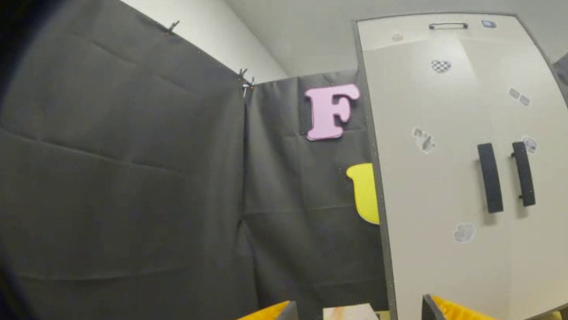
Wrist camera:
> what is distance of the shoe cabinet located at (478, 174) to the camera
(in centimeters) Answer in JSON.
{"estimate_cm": 41.5}
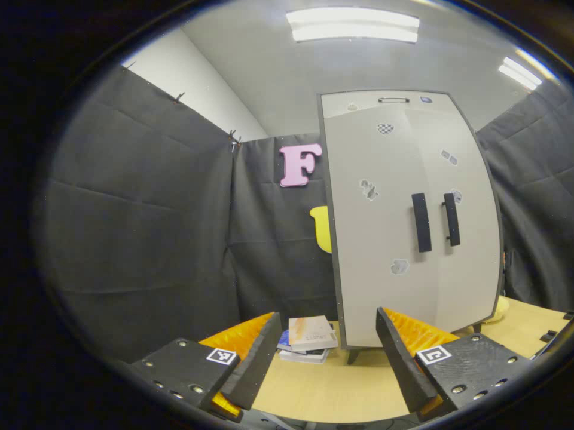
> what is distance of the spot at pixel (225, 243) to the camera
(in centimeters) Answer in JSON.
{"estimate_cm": 113.9}
